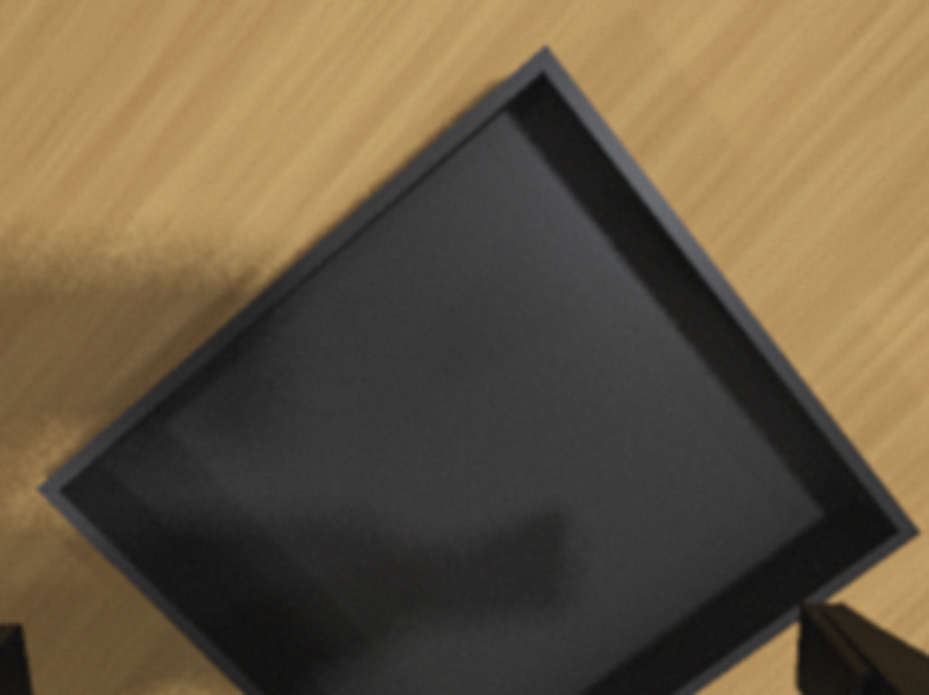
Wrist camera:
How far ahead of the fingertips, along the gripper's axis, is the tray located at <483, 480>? The axial distance from the jaws to the tray located at <483, 480> is 2.4 inches.
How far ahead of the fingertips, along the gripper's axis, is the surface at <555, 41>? The axial distance from the jaws to the surface at <555, 41> is 2.6 inches.
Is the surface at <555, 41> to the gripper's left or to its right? To grasp the surface at <555, 41>, the jaws have to slide right.
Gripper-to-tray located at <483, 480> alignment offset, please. The horizontal and vertical correction to target the tray located at <483, 480> is 0.4 inches right and 0.0 inches up.
